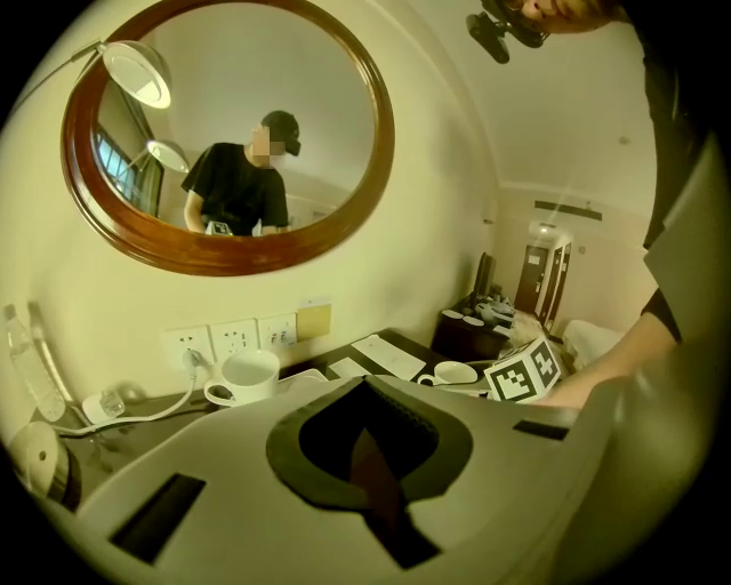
Operator: Depth of the surface at (420,337) minus depth of the surface at (267,246), in millimeters? Reply in plain English.
Robot: Roughly 720 mm farther from the camera.
Operator: Say which is more distant from the camera: the surface at (431,175) or the surface at (384,367). Reply in plain English.
Robot: It's the surface at (431,175).
Operator: How far from the camera would you say the surface at (364,287) is, in millimeters? Reply in plain English.
Robot: The camera is 550 mm from the surface at (364,287).
Operator: how far away is the surface at (493,355) from the camera in this shot
Measure in millimeters. Reply in plain English.
Robot: The surface at (493,355) sits about 934 mm away.
Operator: How far into the scene is the surface at (379,337), counting from the camera, in millimeters? Reply in plain English.
Robot: It's 618 mm away.
Operator: What's the 3D distance the surface at (379,337) to the surface at (431,175), in millimeters? Reply in plain English.
Robot: Around 748 mm, point to point.
Operator: how far between the surface at (364,287) and the surface at (493,355)
Measure in millimeters. Reply in plain English.
Robot: Roughly 1054 mm.
